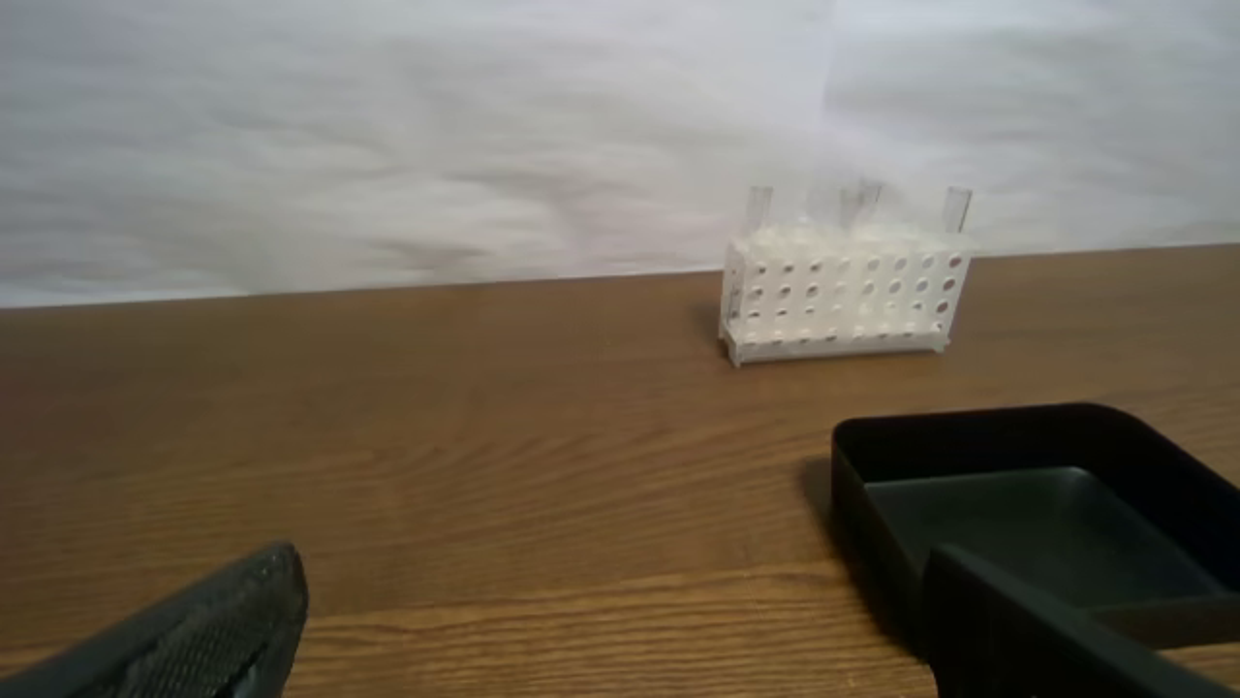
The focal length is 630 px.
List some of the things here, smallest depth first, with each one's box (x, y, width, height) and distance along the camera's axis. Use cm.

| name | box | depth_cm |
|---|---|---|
| black plastic tray | [831, 403, 409, 247] | 34.8 |
| white perforated plastic rack | [721, 188, 252, 177] | 46.4 |

